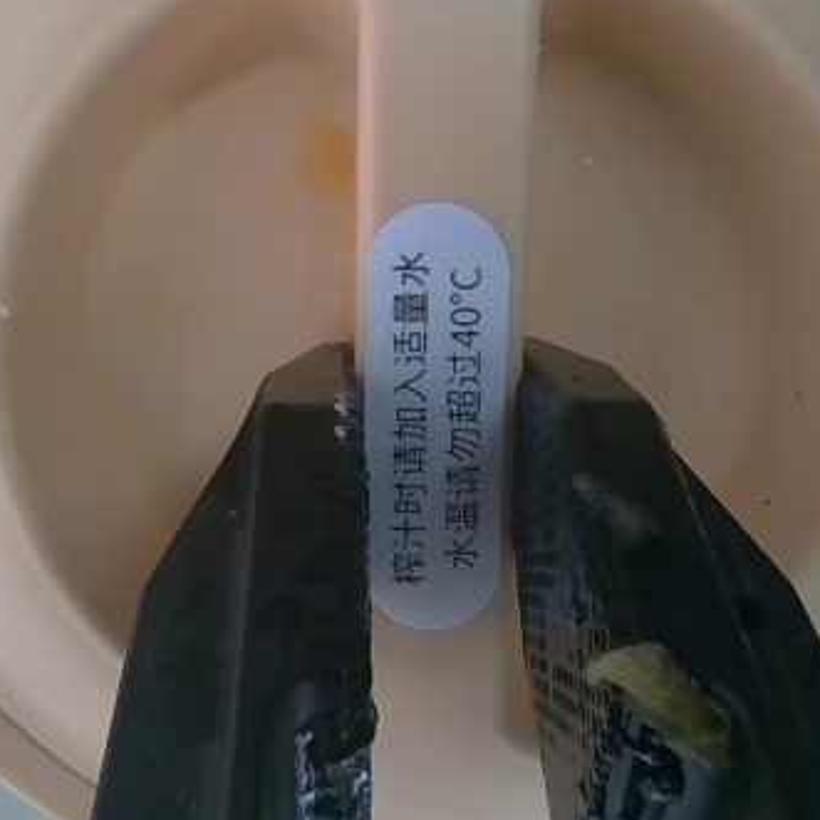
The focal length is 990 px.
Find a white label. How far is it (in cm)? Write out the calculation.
Pixel: (434, 417)
Opposite edges: (439, 204), (439, 628)
Apparent span = 628 − 204 = 424 px
Actual span ≈ 4.1 cm
Distance from the camera = focal length × actual span / apparent span = 990 × 4.1 / 424 = 9.6 cm
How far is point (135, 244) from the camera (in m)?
0.110
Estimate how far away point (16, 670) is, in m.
0.102
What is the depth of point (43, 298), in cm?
10.2
